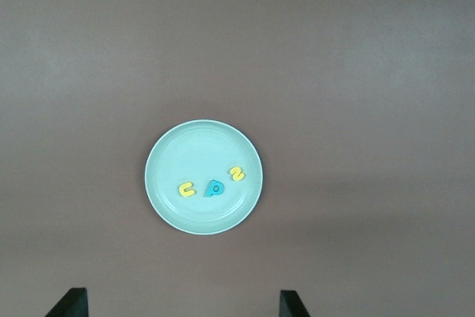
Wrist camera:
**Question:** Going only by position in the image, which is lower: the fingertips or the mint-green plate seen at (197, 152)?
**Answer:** The fingertips

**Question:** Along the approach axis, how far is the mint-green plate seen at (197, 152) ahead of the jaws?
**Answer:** 0.404 m

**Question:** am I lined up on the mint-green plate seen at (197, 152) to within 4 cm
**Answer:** Nope

